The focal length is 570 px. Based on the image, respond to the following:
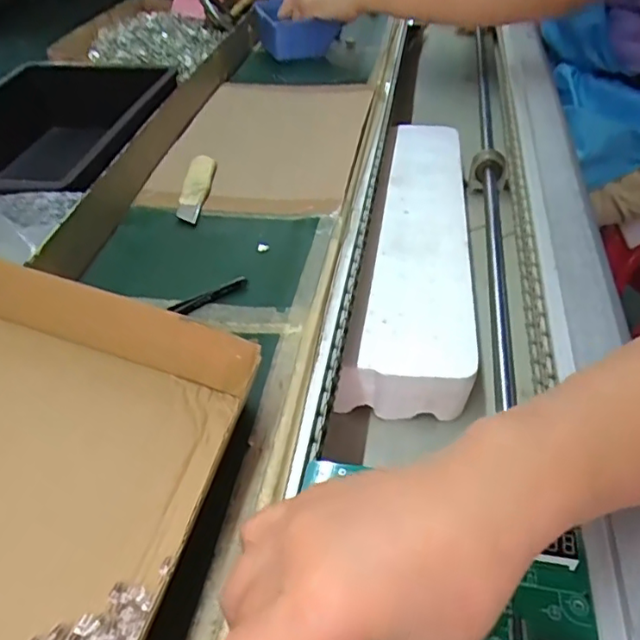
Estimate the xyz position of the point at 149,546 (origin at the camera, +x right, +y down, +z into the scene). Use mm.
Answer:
(-80, 106, 268)

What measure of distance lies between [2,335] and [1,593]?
0.141 m

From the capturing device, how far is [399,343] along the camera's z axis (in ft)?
1.480

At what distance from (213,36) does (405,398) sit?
37.49 inches

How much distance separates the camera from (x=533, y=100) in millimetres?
695

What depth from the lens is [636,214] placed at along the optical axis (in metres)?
0.916

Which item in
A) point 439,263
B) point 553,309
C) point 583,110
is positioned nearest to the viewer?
point 553,309

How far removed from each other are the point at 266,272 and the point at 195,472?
0.573 feet

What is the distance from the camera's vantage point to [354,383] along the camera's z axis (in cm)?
44.8

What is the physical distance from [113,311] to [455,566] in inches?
8.80

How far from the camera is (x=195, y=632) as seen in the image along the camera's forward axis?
242 millimetres

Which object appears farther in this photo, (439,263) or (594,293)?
(439,263)

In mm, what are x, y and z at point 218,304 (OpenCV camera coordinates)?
(-71, -11, 401)

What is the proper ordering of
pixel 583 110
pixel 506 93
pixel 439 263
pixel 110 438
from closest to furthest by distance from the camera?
1. pixel 110 438
2. pixel 439 263
3. pixel 506 93
4. pixel 583 110

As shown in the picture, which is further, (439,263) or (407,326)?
(439,263)

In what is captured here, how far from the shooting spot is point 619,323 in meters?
0.376

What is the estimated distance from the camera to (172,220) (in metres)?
0.493

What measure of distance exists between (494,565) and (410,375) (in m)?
0.236

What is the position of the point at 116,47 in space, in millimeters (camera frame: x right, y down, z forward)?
(-361, -483, 1014)

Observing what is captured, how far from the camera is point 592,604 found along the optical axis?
25.6 cm

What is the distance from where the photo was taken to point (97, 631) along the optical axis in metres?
0.236

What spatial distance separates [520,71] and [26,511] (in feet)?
2.471

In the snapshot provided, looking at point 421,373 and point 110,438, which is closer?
point 110,438
